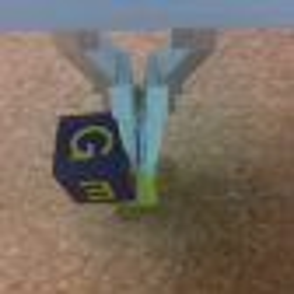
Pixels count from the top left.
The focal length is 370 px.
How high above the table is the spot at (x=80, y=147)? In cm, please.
7.1cm

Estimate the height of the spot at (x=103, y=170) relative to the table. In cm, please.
6.0cm

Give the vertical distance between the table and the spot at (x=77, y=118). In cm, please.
7.0cm

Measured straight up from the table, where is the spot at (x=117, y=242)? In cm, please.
0.0cm

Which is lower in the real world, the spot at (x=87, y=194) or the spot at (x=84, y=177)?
The spot at (x=87, y=194)

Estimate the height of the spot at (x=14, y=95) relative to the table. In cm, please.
0.0cm

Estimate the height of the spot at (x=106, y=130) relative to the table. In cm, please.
7.1cm

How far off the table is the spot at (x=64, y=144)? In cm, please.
7.1cm

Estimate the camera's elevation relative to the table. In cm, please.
21.7cm

